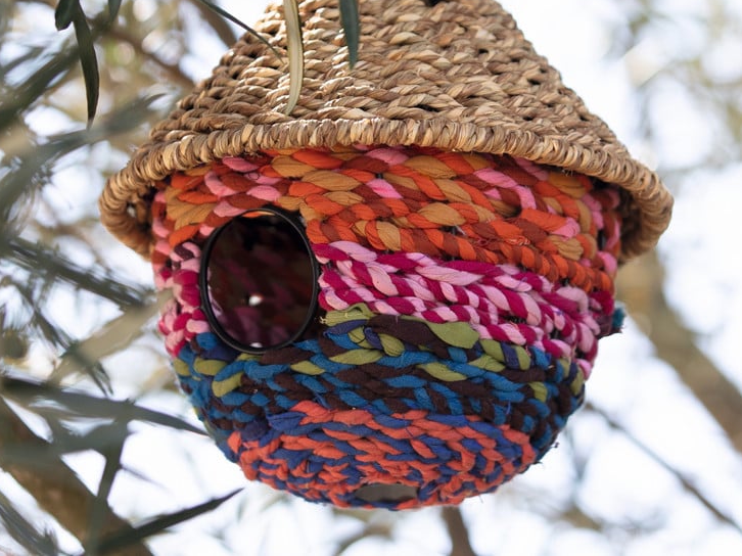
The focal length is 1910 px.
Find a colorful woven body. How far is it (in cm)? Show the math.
Pixel: (397, 319)
Edge pixels: (168, 335), (613, 303)
Size in the image = √((613 − 168)² + (335 − 303)²) = 446 px
Physical size ≈ 16.2 cm
Distance from the camera = focal length × physical size ÷ size in the image = 1910 × 16.2 ÷ 446 = 69.4 cm
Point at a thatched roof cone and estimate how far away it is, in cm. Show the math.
Pixel: (390, 86)
Edge pixels: (153, 131), (570, 90)
Size in the image = √((570 − 153)² + (131 − 90)²) = 419 px
Physical size ≈ 15.7 cm
Distance from the camera = focal length × physical size ÷ size in the image = 1910 × 15.7 ÷ 419 = 71.6 cm
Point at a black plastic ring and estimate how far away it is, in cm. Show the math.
Pixel: (207, 294)
Edge pixels: (237, 350), (277, 206)
Size in the image = √((277 − 237)² + (350 − 206)²) = 149 px
Physical size ≈ 5.6 cm
Distance from the camera = focal length × physical size ÷ size in the image = 1910 × 5.6 ÷ 149 = 71.8 cm
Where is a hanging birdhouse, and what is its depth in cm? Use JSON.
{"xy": [387, 238], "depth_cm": 67.7}
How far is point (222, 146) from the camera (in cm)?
68.1
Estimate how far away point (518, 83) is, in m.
0.71
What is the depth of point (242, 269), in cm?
87.3
